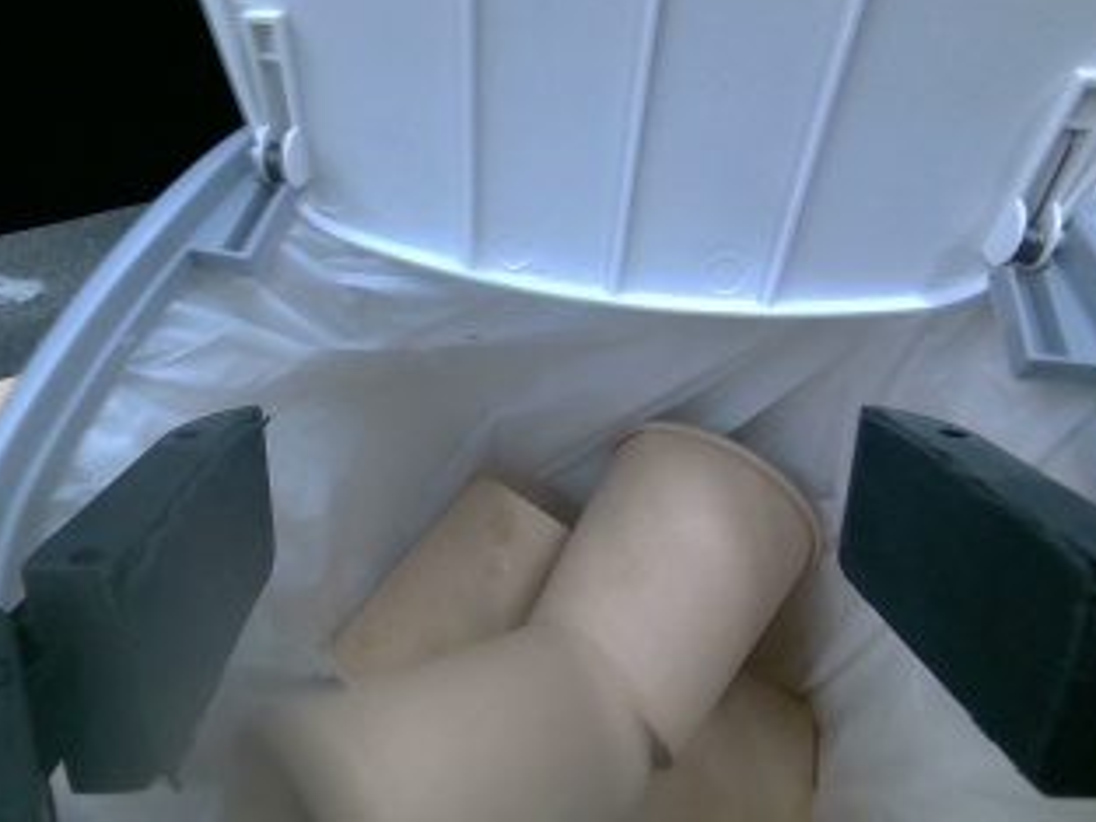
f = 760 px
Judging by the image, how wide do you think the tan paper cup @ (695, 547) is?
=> 59mm
